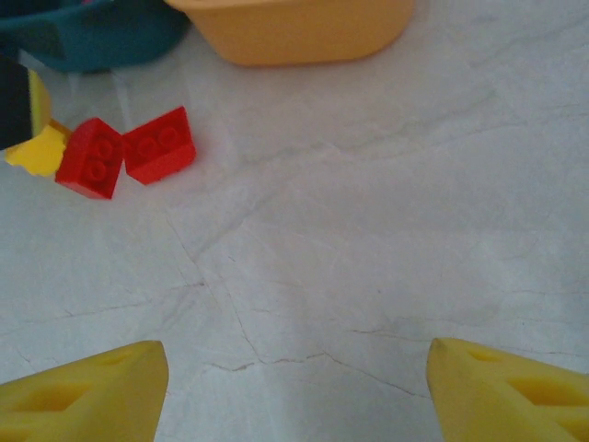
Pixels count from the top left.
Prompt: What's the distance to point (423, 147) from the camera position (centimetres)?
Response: 20.4 cm, roughly.

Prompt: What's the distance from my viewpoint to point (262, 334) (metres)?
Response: It's 0.197 m away.

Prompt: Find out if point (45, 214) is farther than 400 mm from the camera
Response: No.

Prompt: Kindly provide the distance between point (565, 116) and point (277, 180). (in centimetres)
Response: The distance is about 16.0 cm.

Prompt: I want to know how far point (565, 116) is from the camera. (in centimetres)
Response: That's 18.9 cm.

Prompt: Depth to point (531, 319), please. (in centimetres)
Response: The camera is 16.6 cm from point (531, 319).

